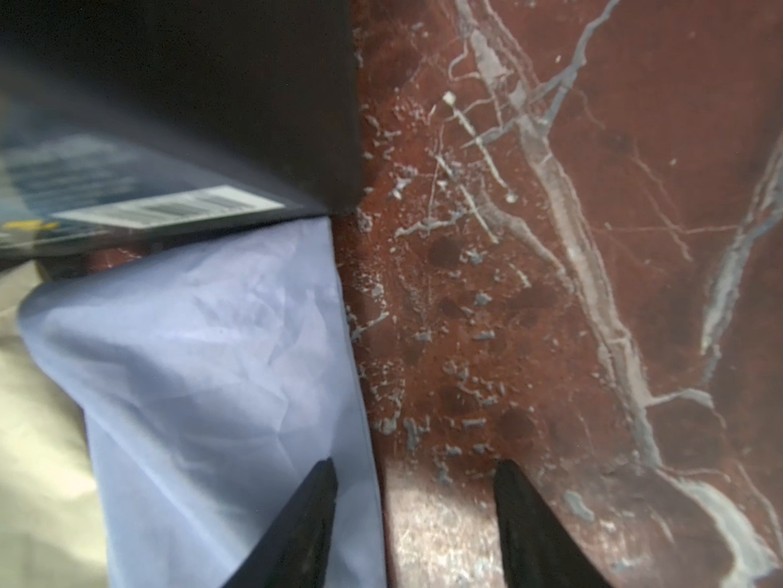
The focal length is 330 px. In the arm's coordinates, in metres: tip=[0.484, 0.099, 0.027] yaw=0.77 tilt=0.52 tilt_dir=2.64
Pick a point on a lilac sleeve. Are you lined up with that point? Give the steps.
Lilac sleeve: pixel (216, 356)
Where the gripper would land: (419, 461)
Error right in the image ≈ -0.051 m
Error up in the image ≈ 0.033 m
Image right, in the arm's axes = (cos(yaw), sin(yaw)) = (cos(0.77), sin(0.77)) = (0.718, 0.696)
Image up, in the arm's axes = (-sin(yaw), cos(yaw)) = (-0.696, 0.718)
Move = error right × image right + error up × image up = -0.051 × (0.718, 0.696) + 0.033 × (-0.696, 0.718) = (-0.060, -0.012) m
Target = tip + move = (0.484, 0.099) + (-0.060, -0.012) = (0.424, 0.087) m
Distance to move = √((-0.060)² + (-0.012)²) = 0.061 m
Lined up (within 0.02 m)? 0.061 ≥ 0.02, so no
